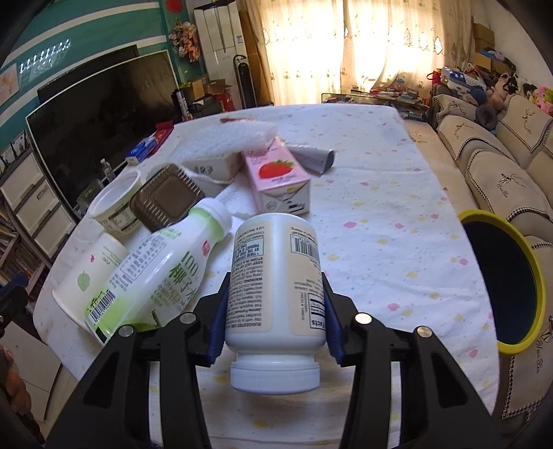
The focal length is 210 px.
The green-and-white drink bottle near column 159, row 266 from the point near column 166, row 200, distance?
81mm
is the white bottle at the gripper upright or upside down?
It's upside down, with its cap at the bottom.
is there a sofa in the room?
Yes, there's a light patterned sofa along the right side.
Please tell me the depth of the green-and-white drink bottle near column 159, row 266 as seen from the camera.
126mm
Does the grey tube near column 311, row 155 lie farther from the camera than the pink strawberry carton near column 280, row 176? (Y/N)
Y
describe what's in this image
A black gripper is at a white bottle over a table with a speckled cloth and a cluster of containers, in a living room with a sofa, a TV and a curtained window.
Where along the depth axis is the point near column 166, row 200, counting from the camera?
184mm
